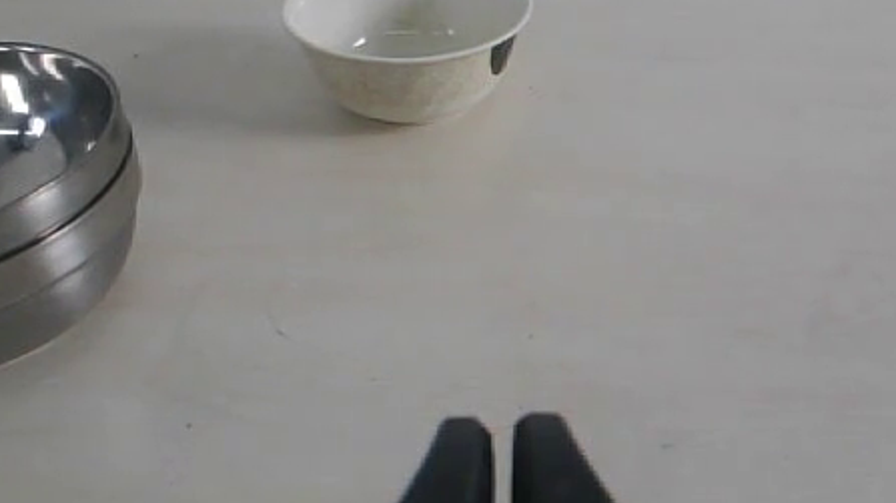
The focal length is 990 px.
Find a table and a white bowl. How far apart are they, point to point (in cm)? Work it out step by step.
Table: at (834, 225), depth ~ 43.6 cm
White bowl: at (407, 35), depth ~ 56.0 cm
Difference across the image ~ 22.8 cm
Depth difference = 56.0 - 43.6 = 12.4 cm
Straight-line distance = sqrt(difference across the image**2 + depth difference**2) = sqrt(22.8**2 + 12.4**2) = 26.0 cm
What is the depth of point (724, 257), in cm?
41.6
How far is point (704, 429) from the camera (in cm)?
33.9
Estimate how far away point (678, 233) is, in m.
0.430
